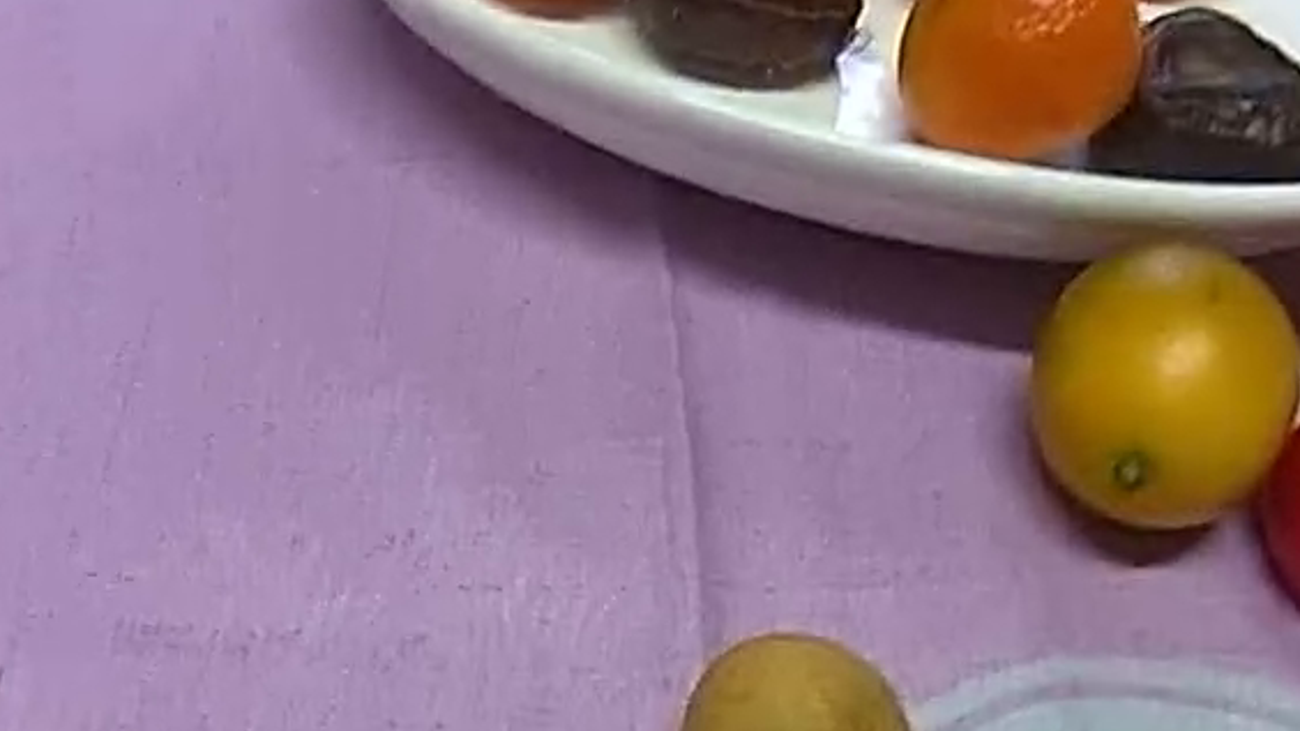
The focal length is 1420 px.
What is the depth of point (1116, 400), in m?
0.18
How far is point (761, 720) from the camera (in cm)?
14.8
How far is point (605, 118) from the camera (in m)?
0.20
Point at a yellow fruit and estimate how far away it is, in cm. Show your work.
Pixel: (1169, 367)
Edge pixels: (1166, 245), (1166, 529)
Span in pixels = 529 - 245 = 284 px
True span ≈ 3.8 cm
Distance = focal length · true span / span in pixels = 1420 · 3.8 / 284 = 19.0 cm
